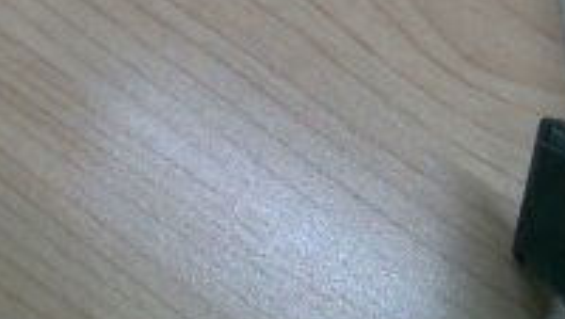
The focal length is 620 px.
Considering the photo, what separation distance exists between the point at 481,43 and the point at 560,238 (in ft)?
0.16

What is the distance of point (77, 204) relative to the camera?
0.322 ft

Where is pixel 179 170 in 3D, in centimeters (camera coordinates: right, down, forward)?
(-1.8, 0.2, 10.3)

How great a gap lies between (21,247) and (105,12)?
0.154 ft

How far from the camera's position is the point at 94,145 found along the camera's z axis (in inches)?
4.02

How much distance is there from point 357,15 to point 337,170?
0.107 ft

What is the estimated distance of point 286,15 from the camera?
4.67 inches

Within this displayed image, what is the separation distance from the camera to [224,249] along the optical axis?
0.10 meters

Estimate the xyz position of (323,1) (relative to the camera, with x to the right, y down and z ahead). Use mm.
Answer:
(8, -31, 121)

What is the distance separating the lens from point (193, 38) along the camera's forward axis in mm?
113

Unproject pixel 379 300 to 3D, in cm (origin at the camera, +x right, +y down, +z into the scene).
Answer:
(1.4, 2.1, 10.1)

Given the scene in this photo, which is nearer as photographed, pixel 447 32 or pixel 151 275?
pixel 151 275

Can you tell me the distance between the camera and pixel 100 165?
0.332ft

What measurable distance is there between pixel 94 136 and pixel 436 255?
0.06 metres

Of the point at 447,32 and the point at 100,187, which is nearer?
the point at 100,187

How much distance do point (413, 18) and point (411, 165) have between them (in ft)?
0.10

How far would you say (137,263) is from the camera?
0.317 ft

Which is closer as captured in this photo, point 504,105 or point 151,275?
point 151,275

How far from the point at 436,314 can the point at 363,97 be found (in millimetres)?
38

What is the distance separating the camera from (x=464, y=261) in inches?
4.19

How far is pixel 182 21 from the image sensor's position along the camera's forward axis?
0.11 metres
